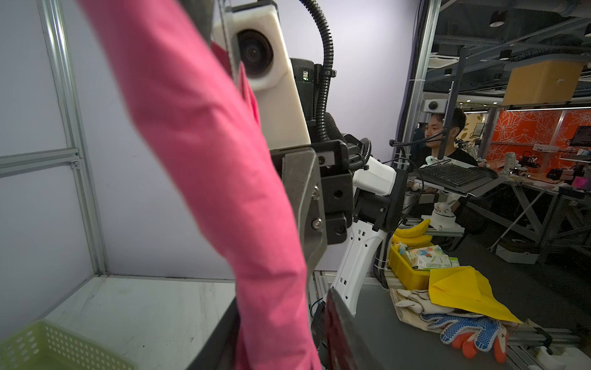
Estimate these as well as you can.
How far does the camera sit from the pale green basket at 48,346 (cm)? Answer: Approximately 45.7 centimeters.
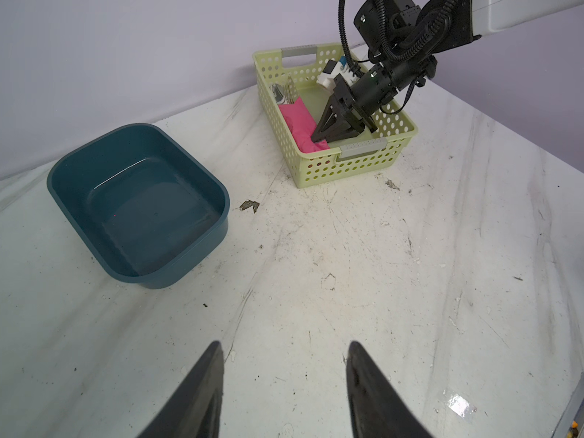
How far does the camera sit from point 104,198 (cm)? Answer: Approximately 38.6 centimeters.
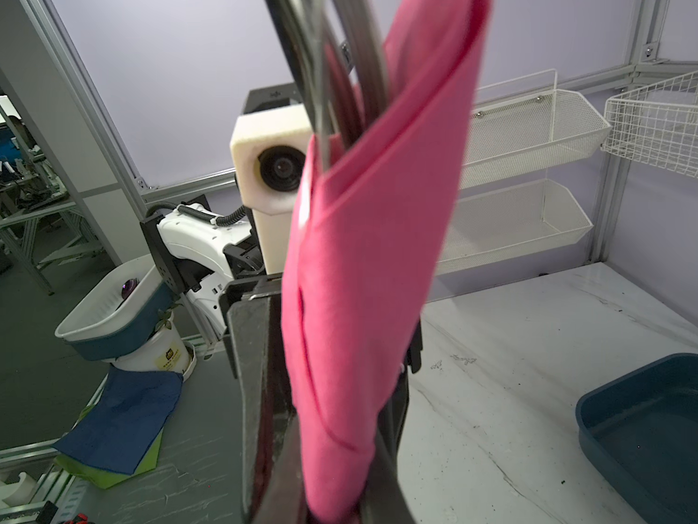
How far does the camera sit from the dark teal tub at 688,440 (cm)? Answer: Approximately 48.0 centimeters.
